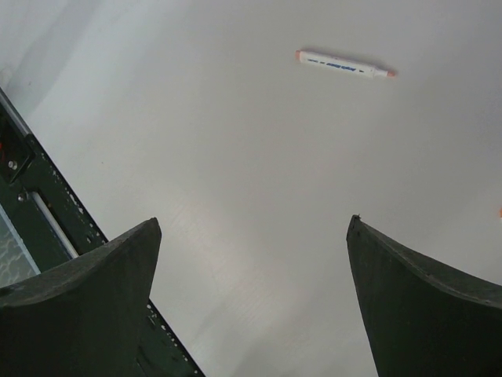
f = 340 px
1. Please estimate the fingertips' distance from the orange-ended pen @ <346, 64>.
a: 29.0 cm b: 61.8 cm c: 42.3 cm
a
